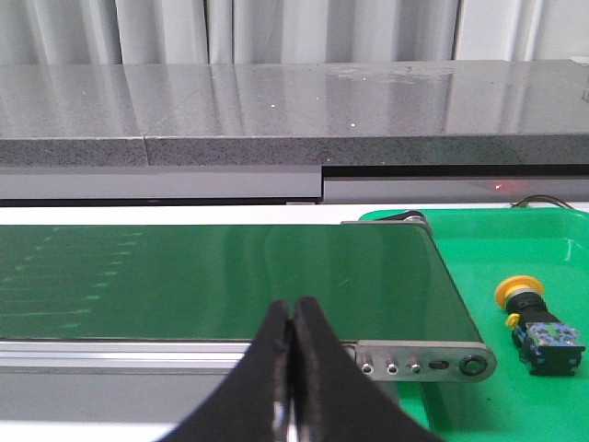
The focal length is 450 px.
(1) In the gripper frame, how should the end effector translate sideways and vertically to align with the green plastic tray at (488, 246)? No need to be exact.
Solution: Right by 21 centimetres; down by 14 centimetres
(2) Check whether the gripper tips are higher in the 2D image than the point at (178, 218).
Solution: No
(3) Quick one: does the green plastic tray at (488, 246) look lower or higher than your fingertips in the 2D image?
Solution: Higher
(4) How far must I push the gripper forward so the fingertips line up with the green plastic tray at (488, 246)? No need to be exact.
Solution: 35 centimetres
